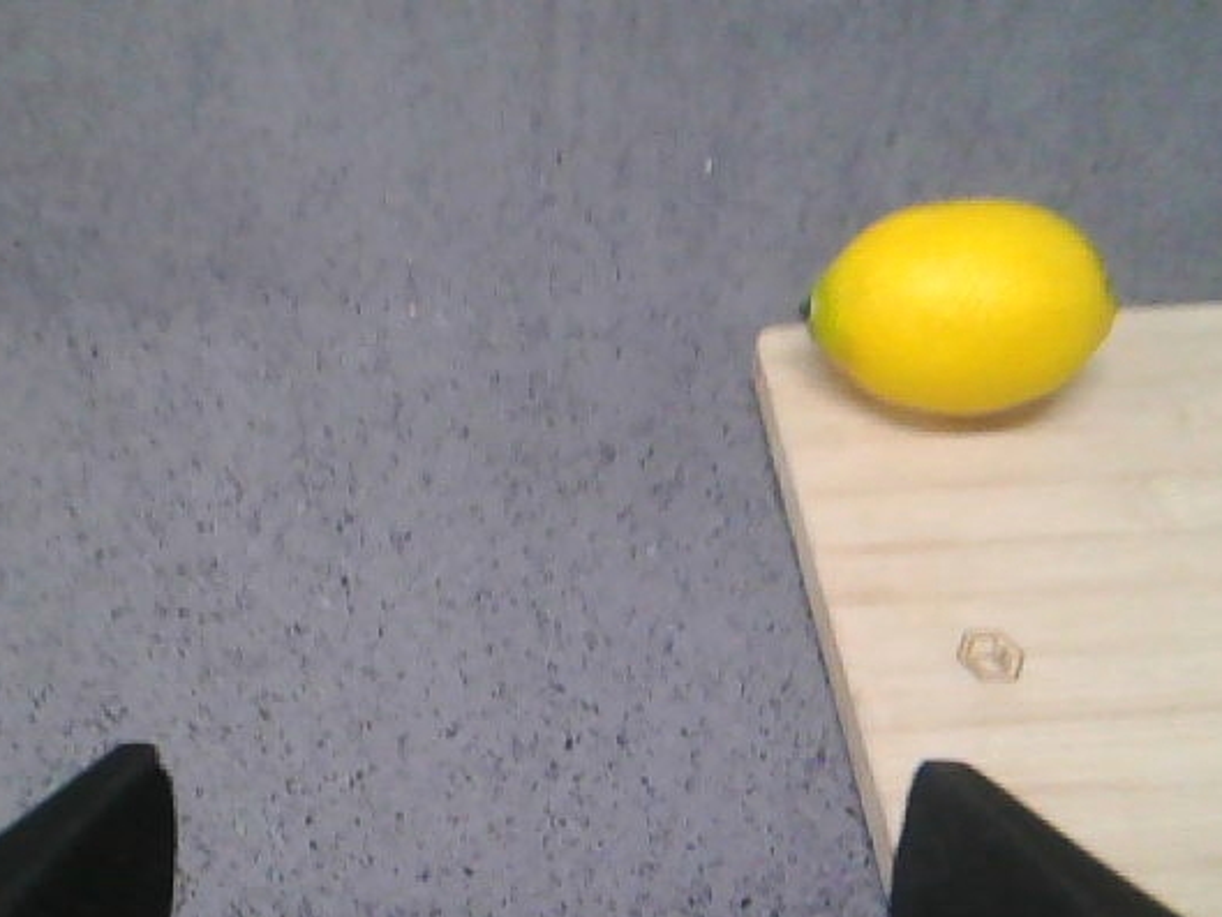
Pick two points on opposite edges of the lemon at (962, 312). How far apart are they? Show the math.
True span ≈ 6.4 cm
Edges: (950, 201), (974, 416)
Span in pixels = √((974 - 950)² + (416 - 201)²) = 216 px
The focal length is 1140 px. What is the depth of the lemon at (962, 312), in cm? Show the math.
Depth = focal length · true span / span in pixels = 1140 · 6.4 / 216 = 33.8 cm
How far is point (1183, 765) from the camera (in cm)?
28.9
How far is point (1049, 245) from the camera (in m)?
0.327
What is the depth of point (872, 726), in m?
0.297
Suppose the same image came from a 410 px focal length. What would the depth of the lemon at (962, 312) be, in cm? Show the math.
Depth = focal length · true span / span in pixels = 410 · 6.4 / 216 = 12.1 cm
